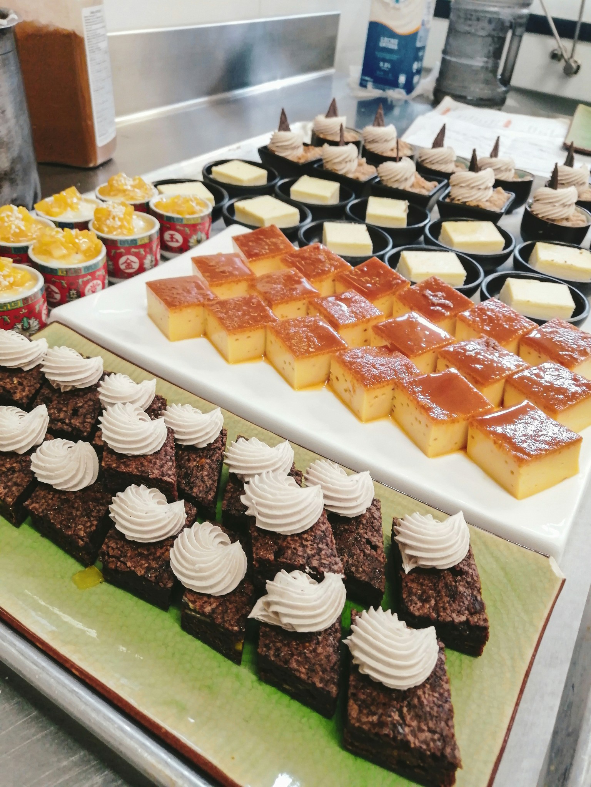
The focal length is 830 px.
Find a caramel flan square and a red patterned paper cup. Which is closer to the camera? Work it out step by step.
Caramel flan square: pixel (523, 449), depth ≈ 45.5 cm
Red patterned paper cup: pixel (72, 279), depth ≈ 55.7 cm
Comparison: 45.5 < 55.7
Closer: caramel flan square
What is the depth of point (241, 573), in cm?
40.5
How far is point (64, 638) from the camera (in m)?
0.385
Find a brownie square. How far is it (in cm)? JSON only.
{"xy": [444, 602], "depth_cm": 40.1}
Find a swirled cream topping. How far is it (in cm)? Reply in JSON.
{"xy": [391, 649], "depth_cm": 36.9}
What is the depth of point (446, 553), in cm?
41.0
